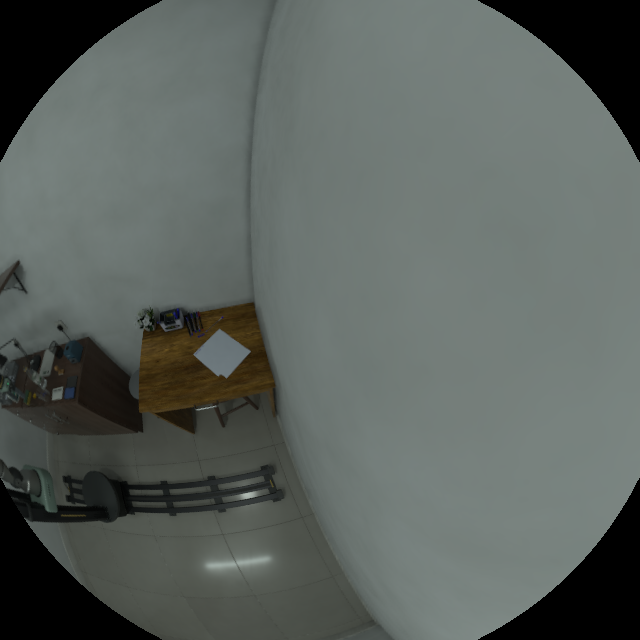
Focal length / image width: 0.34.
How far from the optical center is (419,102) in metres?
0.061

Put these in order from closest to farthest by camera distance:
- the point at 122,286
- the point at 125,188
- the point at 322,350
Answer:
the point at 322,350
the point at 125,188
the point at 122,286

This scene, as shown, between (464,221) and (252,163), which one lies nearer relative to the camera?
(464,221)

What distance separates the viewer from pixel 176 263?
2.688 ft

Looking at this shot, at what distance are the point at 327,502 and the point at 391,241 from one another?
743 mm

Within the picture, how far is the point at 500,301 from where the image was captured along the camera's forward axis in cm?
6.4

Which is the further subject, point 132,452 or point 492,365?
point 132,452

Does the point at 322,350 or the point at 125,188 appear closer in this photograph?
the point at 322,350

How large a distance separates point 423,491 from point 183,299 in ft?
4.000

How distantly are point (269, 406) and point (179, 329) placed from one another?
3.005 ft

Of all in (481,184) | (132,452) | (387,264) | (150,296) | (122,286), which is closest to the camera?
(481,184)

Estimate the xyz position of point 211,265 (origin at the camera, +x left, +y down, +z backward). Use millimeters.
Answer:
(520, -261, -917)

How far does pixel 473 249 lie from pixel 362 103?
0.131 m

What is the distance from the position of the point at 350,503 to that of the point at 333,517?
36.8cm

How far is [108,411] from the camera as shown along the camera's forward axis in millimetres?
811

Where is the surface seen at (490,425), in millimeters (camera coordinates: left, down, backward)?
(-81, 50, -71)

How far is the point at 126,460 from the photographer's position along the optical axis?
3.116 feet

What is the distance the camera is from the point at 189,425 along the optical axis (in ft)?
4.054

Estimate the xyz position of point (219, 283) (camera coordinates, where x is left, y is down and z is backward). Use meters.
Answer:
(0.521, -0.189, -1.019)

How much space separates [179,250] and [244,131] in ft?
1.867

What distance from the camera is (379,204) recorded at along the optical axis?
0.391 feet

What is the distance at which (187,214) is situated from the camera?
2.221ft

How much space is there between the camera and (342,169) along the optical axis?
0.144 m
